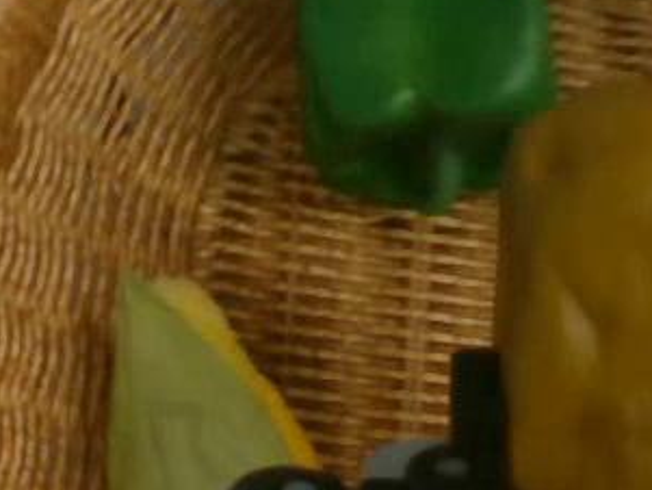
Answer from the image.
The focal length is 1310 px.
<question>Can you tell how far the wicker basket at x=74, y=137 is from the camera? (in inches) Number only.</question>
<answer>13.3</answer>
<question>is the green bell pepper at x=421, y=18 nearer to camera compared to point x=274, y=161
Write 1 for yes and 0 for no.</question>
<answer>1</answer>
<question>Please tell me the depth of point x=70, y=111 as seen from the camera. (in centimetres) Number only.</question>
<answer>33.5</answer>
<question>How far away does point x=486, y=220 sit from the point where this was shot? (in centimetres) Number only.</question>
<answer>36.0</answer>
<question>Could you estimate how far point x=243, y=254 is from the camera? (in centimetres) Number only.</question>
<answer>36.2</answer>
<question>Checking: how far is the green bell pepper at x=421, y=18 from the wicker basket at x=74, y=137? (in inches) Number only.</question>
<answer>3.6</answer>
